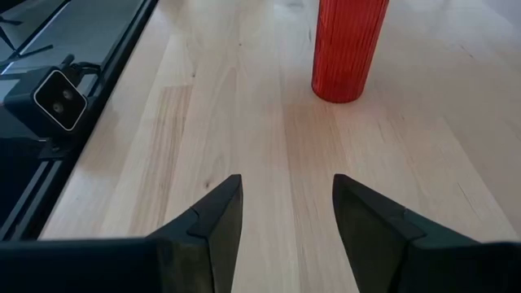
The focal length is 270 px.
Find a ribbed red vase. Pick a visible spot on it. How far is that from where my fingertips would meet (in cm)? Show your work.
Where the fingertips would meet: pixel (285, 190), depth ~ 10.9 cm
Ribbed red vase: pixel (350, 17), depth ~ 19.2 cm
Forward = object depth - fingertip depth = 19.2 - 10.9 = 8.3 cm
Right of the fingertips ~ 5.6 cm
Down from the fingertips ~ -11.2 cm
Total distance = sqrt(forward**2 + right**2 + down**2) = sqrt(8.3**2 + 5.6**2 + (-11.2)**2) = 15.0 cm
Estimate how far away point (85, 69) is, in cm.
29.6
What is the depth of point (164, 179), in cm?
21.5
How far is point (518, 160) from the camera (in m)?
0.201
